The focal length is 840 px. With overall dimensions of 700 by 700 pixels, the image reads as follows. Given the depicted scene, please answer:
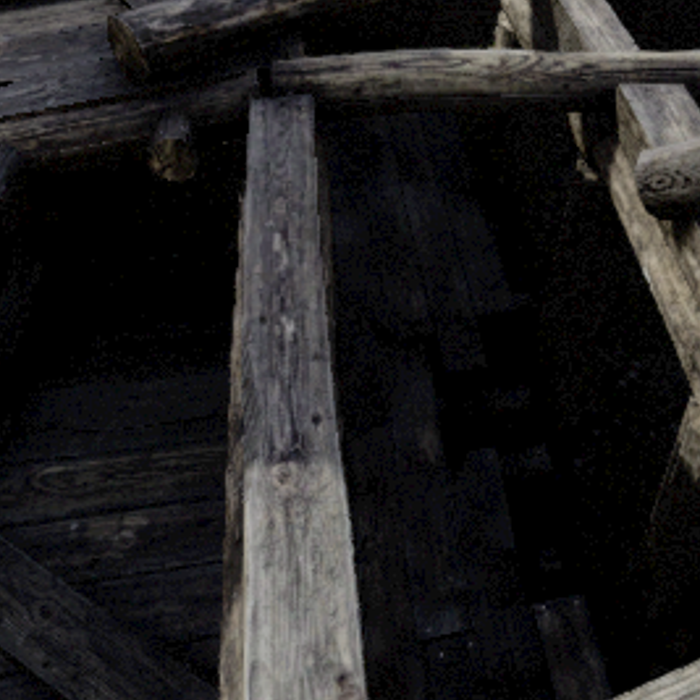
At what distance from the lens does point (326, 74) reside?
534cm

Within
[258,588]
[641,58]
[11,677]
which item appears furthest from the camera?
[11,677]

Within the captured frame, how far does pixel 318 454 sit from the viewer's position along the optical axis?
3.77 metres

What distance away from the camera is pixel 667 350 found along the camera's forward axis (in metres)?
10.9

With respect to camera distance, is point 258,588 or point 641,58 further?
point 641,58

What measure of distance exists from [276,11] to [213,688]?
4365mm

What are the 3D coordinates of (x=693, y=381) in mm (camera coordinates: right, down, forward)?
(1932, 182, 4564)

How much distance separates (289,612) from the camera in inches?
131

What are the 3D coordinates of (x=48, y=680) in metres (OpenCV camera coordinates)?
(-1.79, 1.98, 6.33)

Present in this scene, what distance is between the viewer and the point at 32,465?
24.4 feet

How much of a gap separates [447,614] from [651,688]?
14.5 ft

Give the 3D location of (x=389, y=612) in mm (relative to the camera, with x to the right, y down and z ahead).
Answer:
(352, 1807, 6561)

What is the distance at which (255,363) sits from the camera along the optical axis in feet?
13.5

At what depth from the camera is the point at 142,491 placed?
722 centimetres

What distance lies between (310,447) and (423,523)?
11.0ft

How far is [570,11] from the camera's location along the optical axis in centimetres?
605

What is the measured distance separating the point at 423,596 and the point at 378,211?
4.00 m

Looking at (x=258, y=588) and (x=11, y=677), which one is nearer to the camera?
(x=258, y=588)

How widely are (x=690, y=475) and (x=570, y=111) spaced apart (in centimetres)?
266

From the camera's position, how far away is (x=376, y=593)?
21.8ft

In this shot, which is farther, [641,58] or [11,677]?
[11,677]

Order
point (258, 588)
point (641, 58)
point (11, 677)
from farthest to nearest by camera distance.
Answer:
point (11, 677), point (641, 58), point (258, 588)

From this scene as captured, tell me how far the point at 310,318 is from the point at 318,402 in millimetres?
479
